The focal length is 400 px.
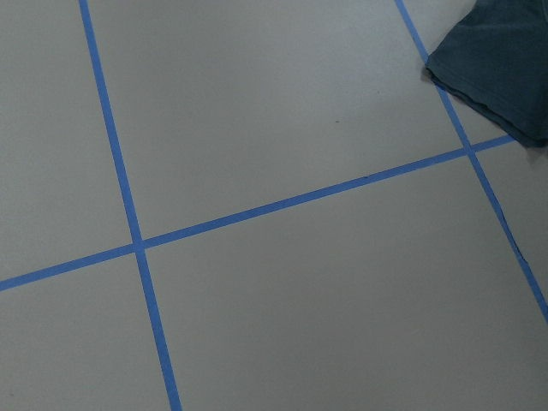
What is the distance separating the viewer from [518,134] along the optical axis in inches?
19.38

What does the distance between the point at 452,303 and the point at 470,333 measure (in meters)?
0.035

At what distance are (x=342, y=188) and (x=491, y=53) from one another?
279 millimetres

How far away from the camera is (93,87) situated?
1.556 feet

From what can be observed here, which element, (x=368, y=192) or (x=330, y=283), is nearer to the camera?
(x=330, y=283)

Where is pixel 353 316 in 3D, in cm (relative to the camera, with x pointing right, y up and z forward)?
(8.3, -11.5, 42.2)

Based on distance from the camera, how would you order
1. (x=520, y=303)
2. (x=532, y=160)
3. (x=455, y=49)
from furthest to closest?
1. (x=455, y=49)
2. (x=532, y=160)
3. (x=520, y=303)

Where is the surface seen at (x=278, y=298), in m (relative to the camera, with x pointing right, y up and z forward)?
(0.005, -0.096, 0.423)

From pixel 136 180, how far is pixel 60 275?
0.127m

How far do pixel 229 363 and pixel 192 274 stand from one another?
0.098 metres

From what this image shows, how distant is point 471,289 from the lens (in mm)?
438

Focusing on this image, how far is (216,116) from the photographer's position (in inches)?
18.68

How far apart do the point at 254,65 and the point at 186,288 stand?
282mm

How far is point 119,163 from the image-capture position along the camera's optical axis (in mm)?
451

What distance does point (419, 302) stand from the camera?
0.431m

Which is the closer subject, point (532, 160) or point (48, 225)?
point (48, 225)

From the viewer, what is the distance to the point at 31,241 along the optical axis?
42.2 centimetres

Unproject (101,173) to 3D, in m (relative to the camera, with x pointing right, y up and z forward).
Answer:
(-0.194, 0.039, 0.447)

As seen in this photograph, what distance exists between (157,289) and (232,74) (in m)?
0.271

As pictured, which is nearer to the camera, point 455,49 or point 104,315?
point 104,315

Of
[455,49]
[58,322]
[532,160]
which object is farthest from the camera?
[455,49]

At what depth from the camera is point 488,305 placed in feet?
1.424

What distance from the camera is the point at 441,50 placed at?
0.513m
